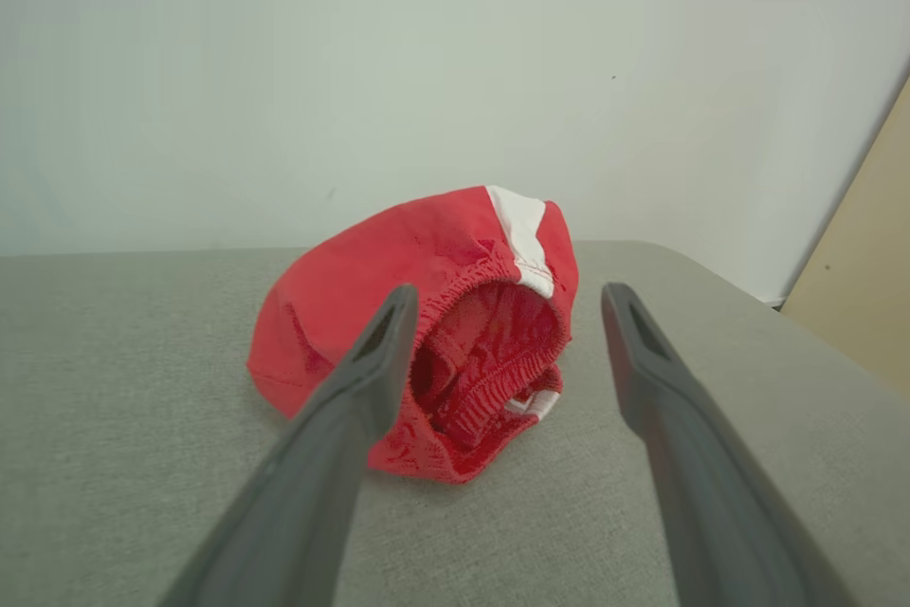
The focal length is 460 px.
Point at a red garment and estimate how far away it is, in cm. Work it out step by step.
Location: (472, 243)
Edges: (266, 300), (561, 350)
Span in pixels = sqrt((561 - 266)^2 + (350 - 300)^2) = 299 px
True span ≈ 14.9 cm
Distance from the camera = focal length * true span / span in pixels = 460 * 14.9 / 299 = 22.9 cm
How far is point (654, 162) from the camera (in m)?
0.84
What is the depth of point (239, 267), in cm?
36.0
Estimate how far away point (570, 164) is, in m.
0.74
